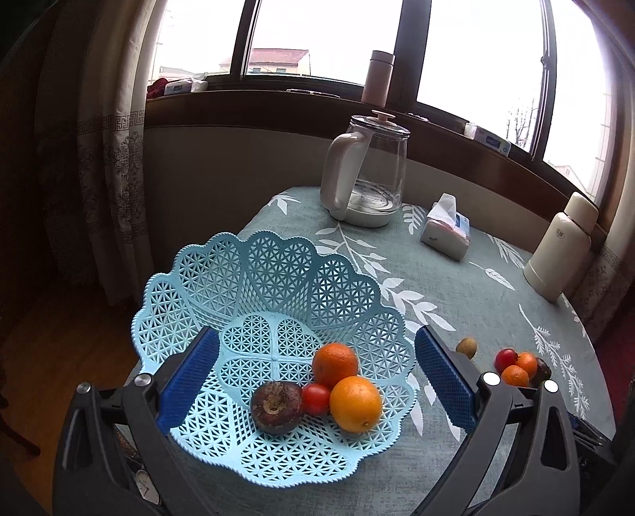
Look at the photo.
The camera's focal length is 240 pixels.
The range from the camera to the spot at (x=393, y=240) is 41.7 cm.
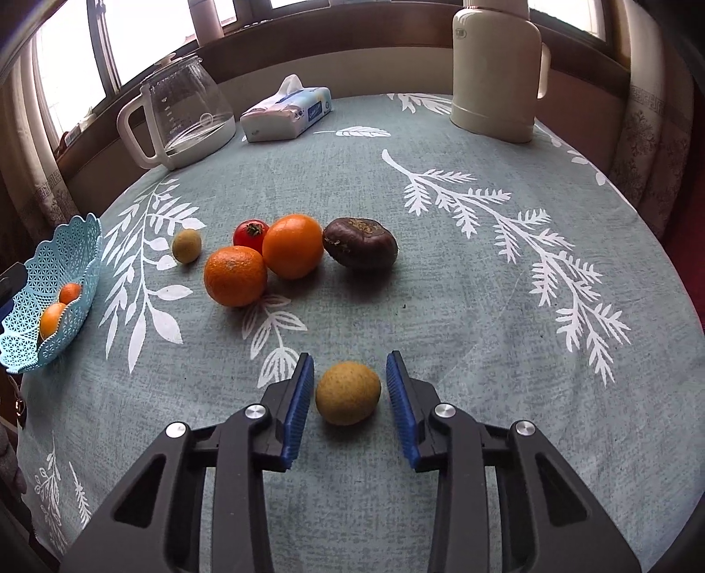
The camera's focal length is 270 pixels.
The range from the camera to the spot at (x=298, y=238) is 15.1 cm.
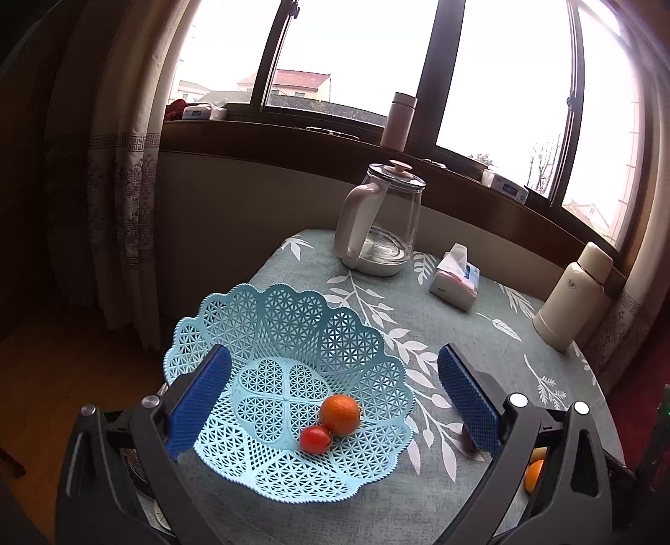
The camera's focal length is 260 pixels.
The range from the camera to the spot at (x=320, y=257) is 47.7 cm.
